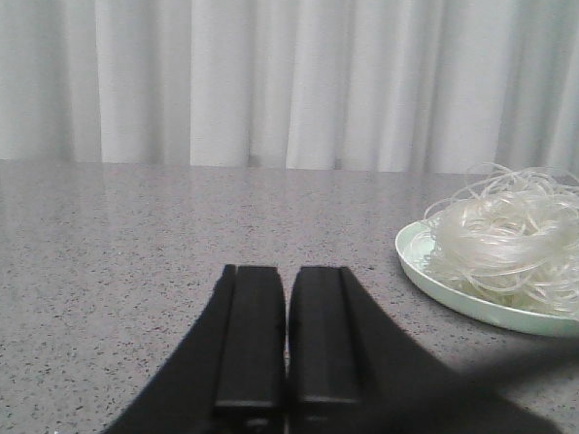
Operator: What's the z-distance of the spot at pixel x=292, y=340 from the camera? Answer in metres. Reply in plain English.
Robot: 0.09 m from the camera.
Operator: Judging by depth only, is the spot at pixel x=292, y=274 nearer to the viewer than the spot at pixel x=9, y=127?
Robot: yes
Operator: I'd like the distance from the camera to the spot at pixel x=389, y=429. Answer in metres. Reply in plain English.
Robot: Somewhere near 0.06 m.
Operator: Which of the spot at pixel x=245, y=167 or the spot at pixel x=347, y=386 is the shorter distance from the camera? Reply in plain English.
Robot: The spot at pixel x=347, y=386 sits closer.
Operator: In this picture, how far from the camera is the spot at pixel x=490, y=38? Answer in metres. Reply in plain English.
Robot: Roughly 0.67 m from the viewpoint.
